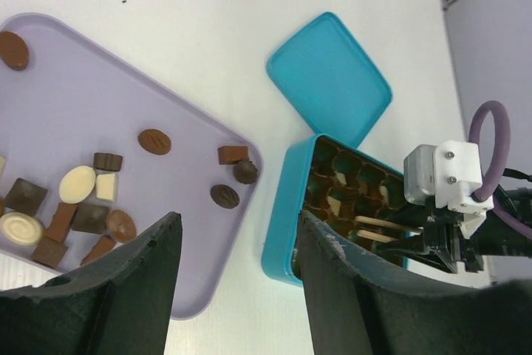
Operator: If I crop the image to keep only what lies left of the gripper, will the mid-brown bar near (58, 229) still be in the crop?
Robot: Yes
Operator: To remove the part of the lilac tray near (71, 109) from the shot by discarding one half, left or right, which half goes?
Robot: Left
